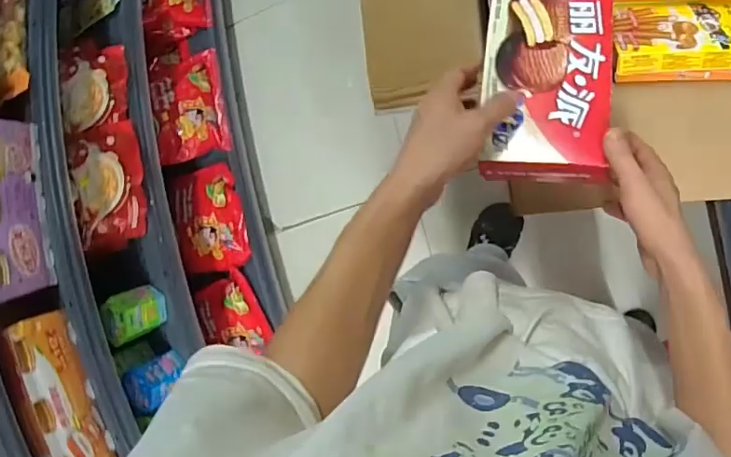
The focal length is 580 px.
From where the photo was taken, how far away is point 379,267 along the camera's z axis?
434 millimetres

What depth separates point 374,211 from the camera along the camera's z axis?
42.5 cm

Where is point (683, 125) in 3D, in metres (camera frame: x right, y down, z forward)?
(0.353, -0.130, 0.582)

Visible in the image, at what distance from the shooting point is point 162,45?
4.612ft

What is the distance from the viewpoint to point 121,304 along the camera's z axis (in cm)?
100.8

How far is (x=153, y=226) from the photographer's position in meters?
1.140

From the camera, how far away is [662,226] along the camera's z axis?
40.1 centimetres

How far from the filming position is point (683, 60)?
52.2 cm

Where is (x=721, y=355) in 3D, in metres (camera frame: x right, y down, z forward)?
(0.263, 0.093, 0.361)

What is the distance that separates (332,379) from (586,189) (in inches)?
13.27

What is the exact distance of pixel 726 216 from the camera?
110.5cm

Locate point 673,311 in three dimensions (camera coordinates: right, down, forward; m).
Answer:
(0.234, 0.061, 0.392)

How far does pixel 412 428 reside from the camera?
29.9 cm
